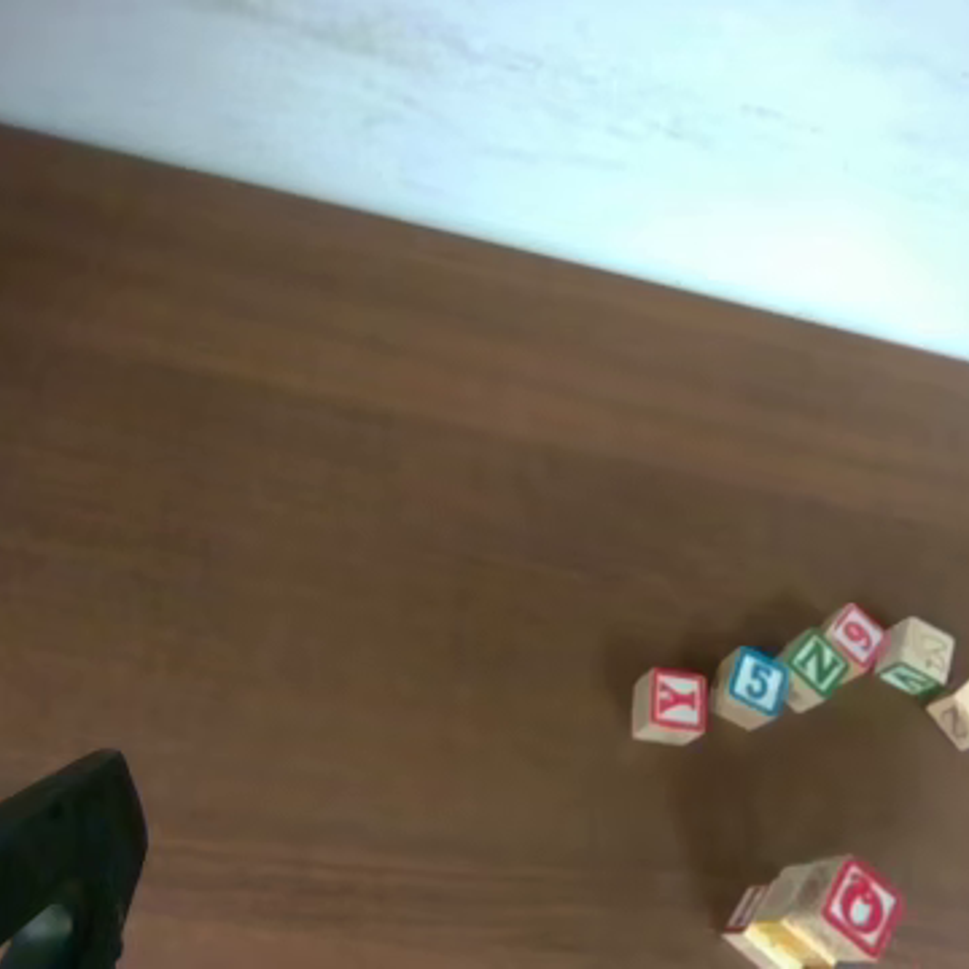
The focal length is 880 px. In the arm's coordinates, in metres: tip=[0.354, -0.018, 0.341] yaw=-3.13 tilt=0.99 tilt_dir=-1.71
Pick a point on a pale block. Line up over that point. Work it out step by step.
Pale block: at (671, 687)
Spot straight below the gripper: (390, 934)
Offset right in the image ~ 0.127 m
Offset up in the image ~ 0.116 m
Image right, in the arm's axes = (cos(yaw), sin(yaw)) = (cos(-3.13), sin(-3.13)) = (-1.000, -0.012)
Image up, in the arm's axes = (-sin(yaw), cos(yaw)) = (0.012, -1.000)
Move = offset right * image right + offset up * image up = 0.127 * (-1.000, -0.012) + 0.116 * (0.012, -1.000) = (-0.126, -0.118) m
Target = tip + move = (0.354, -0.018) + (-0.126, -0.118) = (0.228, -0.136) m
Distance to move = sqrt((-0.126)**2 + (-0.118)**2) = 0.173 m
Lined up to begin with (within 0.02 m)? 0.173 >= 0.02, so no
